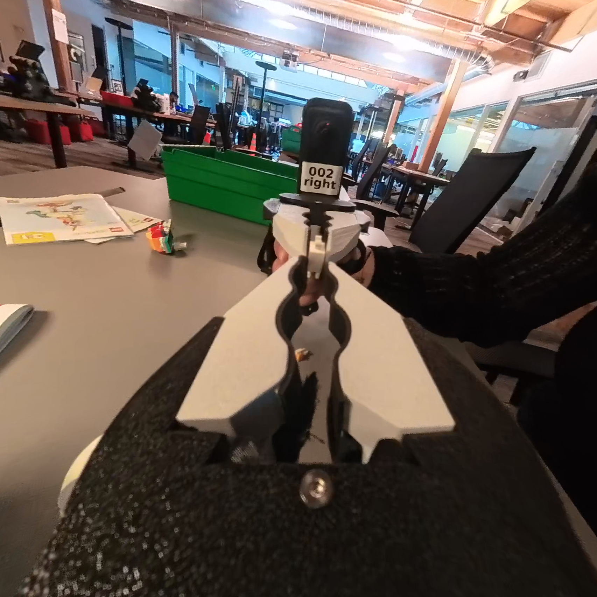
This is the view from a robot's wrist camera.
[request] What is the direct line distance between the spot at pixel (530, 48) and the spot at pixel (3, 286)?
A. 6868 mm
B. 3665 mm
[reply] A
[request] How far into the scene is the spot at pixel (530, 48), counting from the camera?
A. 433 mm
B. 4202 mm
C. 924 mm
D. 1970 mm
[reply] B
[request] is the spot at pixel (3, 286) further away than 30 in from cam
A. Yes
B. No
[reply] B
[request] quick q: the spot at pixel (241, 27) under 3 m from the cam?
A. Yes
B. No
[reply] B
